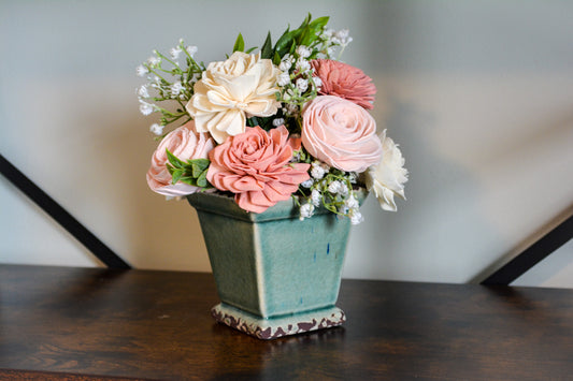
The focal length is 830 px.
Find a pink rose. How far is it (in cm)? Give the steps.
Pixel: (256, 167)
Opposite edges: (210, 165), (308, 173)
Span in pixels = √((308 − 210)² + (173 − 165)²) = 98 px
Actual span ≈ 7.1 cm
Depth = focal length × actual span / span in pixels = 830 × 7.1 / 98 = 60.1 cm
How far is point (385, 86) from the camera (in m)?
0.78
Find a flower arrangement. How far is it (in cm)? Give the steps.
Pixel: (270, 125)
Opposite edges: (139, 101), (399, 150)
Span in pixels = √((399 − 139)² + (150 − 101)²) = 265 px
Actual span ≈ 19.7 cm
Depth = focal length × actual span / span in pixels = 830 × 19.7 / 265 = 61.7 cm
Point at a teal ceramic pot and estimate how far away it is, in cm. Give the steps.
Pixel: (273, 264)
Opposite edges: (187, 198), (344, 318)
Span in pixels = √((344 − 187)² + (318 − 198)²) = 198 px
Actual span ≈ 15.6 cm
Depth = focal length × actual span / span in pixels = 830 × 15.6 / 198 = 65.4 cm
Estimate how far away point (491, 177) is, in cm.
77.6
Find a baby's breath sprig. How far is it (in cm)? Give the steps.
Pixel: (169, 85)
Opposite edges: (154, 132), (182, 40)
Span in pixels = √((182 − 154)² + (132 − 40)²) = 96 px
Actual span ≈ 7.7 cm
Depth = focal length × actual span / span in pixels = 830 × 7.7 / 96 = 66.6 cm
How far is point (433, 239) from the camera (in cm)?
79.9
